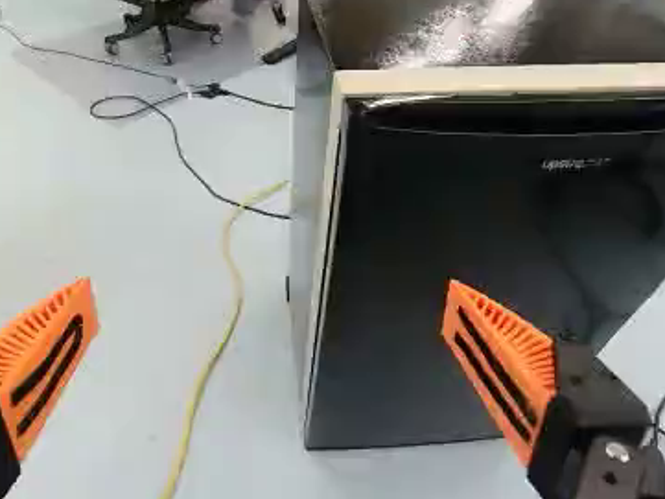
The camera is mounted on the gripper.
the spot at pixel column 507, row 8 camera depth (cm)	60.1
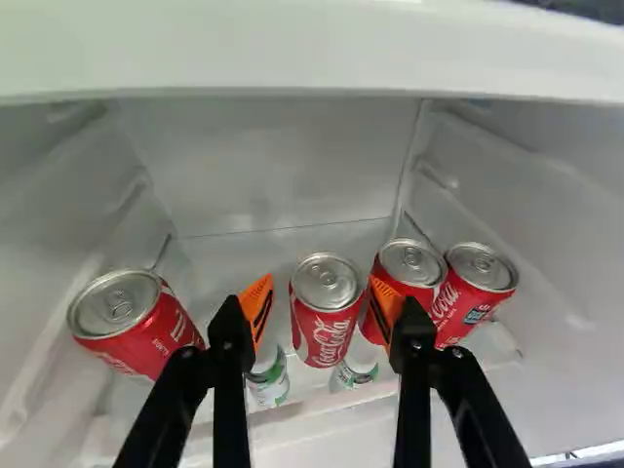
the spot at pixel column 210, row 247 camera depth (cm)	37.3
